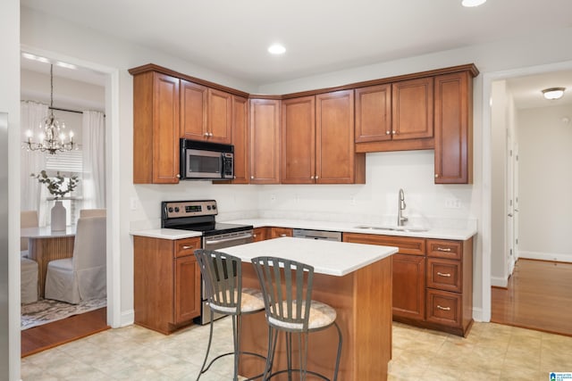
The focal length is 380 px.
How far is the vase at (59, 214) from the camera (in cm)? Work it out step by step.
Endpoints: (58, 200), (58, 231)
Real size ≈ 38.8 cm
Size in the image = 231 - 200 = 31 px
Depth = focal length · real size / size in the image = 380 · 38.8 / 31 = 475.6 cm
